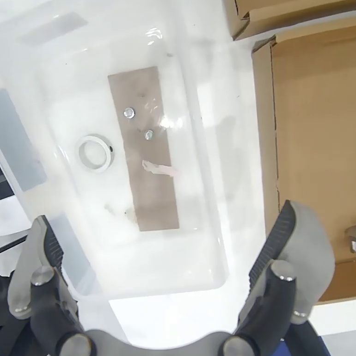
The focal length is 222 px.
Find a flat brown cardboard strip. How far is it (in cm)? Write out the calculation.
Position in the image: (148, 177)
Opposite edges: (132, 70), (162, 229)
Size in the image = √((162 - 132)² + (229 - 70)²) = 162 px
Real size ≈ 21.4 cm
Distance from the camera = focal length × real size / size in the image = 222 × 21.4 / 162 = 29.3 cm
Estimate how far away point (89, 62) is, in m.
0.25
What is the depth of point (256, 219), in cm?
32.3
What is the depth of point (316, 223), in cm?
9.3
